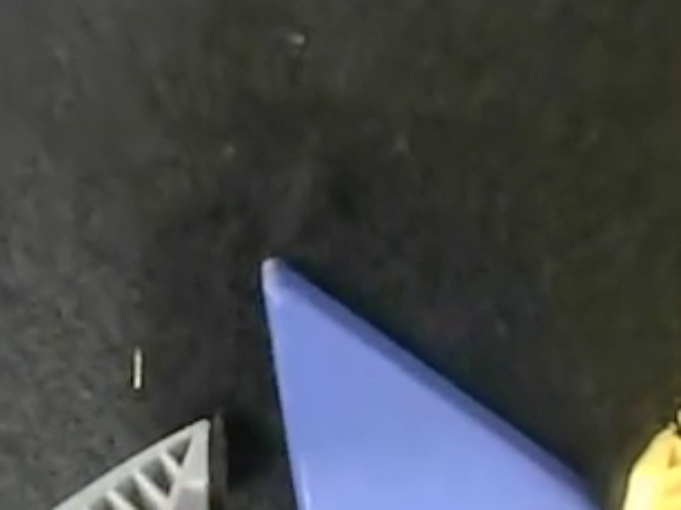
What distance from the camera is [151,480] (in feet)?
0.37

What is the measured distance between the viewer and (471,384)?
0.403 ft

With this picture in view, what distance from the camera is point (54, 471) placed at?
12.7 centimetres

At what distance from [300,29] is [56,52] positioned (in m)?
0.03

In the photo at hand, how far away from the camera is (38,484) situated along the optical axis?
12.8 cm

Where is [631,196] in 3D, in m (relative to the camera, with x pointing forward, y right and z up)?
(0.117, 0.033, 0.007)

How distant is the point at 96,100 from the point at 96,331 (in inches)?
1.10

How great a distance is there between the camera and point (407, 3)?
4.39 inches

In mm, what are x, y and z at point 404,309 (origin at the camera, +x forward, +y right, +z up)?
(121, 8, -7)

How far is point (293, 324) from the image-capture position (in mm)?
117

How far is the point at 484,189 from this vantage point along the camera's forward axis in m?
0.12

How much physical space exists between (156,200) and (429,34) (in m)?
0.04

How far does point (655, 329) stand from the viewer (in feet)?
0.40

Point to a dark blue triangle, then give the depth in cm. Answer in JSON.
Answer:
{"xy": [400, 504], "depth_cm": 12.1}
